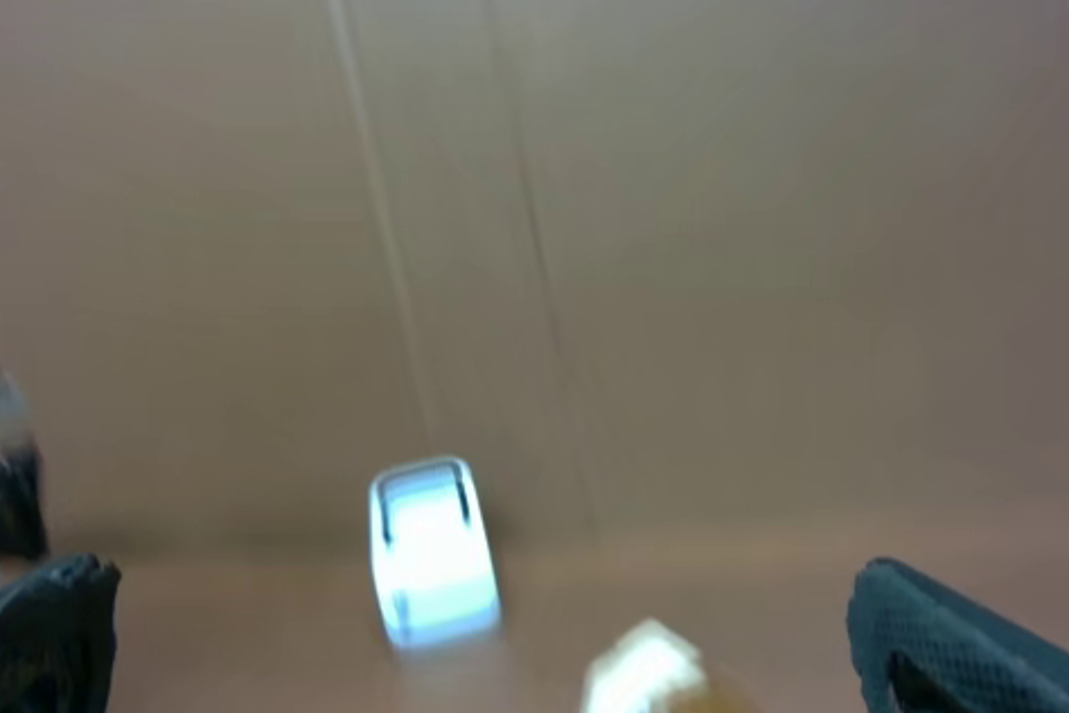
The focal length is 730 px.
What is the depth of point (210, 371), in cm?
77.4
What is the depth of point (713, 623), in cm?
49.1
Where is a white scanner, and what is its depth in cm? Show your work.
Position in the image: (434, 578)
Endpoints: (373, 565), (485, 541)
Size in the image = √((485 - 373)² + (565 - 541)²) = 115 px
Physical size ≈ 8.8 cm
Depth = focal length × physical size / size in the image = 730 × 8.8 / 115 = 55.9 cm
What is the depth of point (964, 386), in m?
0.553
